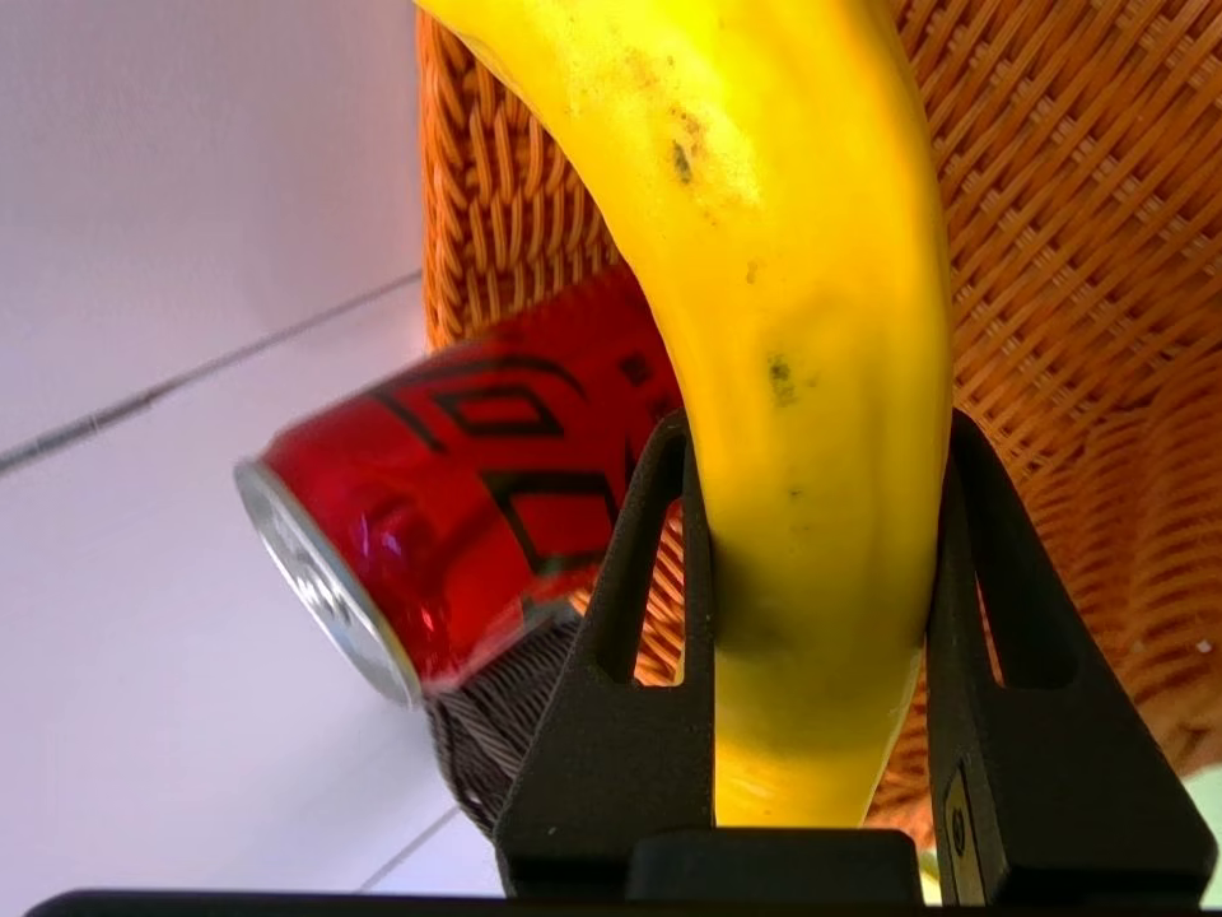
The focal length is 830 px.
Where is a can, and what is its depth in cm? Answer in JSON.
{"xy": [435, 498], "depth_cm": 15.3}
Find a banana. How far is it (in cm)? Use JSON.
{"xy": [730, 110], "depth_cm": 7.2}
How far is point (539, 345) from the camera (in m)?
0.178
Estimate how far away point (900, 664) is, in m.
0.112
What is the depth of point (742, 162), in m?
0.074
